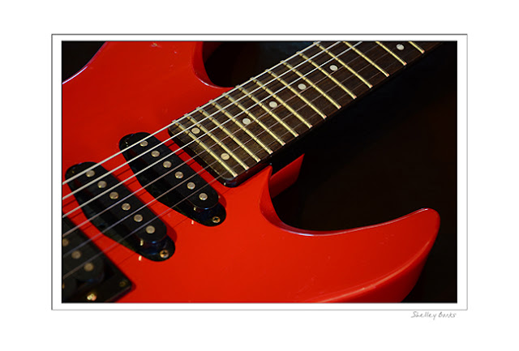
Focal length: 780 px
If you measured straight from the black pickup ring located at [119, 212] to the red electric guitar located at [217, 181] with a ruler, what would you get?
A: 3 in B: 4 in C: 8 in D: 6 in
A
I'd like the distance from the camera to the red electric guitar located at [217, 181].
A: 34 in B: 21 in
B
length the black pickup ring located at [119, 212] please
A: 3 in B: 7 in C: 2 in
A
